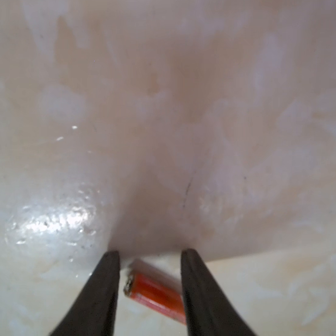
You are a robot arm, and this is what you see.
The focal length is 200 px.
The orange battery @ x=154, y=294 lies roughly 14mm from the fingertips.
